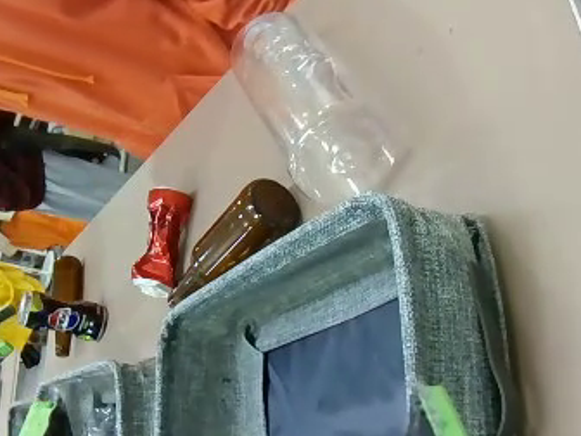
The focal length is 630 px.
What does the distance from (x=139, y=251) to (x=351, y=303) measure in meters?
0.50

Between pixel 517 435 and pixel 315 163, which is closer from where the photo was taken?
pixel 517 435

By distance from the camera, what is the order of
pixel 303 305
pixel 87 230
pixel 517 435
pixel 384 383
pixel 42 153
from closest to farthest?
pixel 517 435
pixel 384 383
pixel 303 305
pixel 87 230
pixel 42 153

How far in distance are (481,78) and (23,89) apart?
25.72 inches

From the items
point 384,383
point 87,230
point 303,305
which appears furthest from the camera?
point 87,230

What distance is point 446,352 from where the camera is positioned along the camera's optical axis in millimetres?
294

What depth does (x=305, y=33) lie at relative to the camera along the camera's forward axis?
601 millimetres

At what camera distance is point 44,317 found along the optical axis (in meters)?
0.97

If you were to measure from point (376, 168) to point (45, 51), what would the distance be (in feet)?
1.69

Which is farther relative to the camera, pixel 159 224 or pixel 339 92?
pixel 159 224

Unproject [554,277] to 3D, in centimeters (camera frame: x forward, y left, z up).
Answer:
(31.9, -14.3, -3.1)

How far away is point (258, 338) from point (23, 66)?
0.51 meters

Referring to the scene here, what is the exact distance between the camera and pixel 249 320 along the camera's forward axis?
522 mm

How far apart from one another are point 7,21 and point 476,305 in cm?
68.5

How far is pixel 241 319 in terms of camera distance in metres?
0.52

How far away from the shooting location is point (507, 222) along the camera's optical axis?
0.35 meters

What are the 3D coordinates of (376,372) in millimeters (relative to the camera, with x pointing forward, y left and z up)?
(410, -59, -103)

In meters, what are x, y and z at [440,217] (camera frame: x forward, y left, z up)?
(0.342, -0.083, 0.001)

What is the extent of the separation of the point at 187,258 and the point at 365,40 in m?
0.34

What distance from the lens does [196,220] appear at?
0.73 m

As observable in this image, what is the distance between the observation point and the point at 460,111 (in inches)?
16.03

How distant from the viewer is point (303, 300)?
1.558 feet

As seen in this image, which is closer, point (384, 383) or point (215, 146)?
point (384, 383)
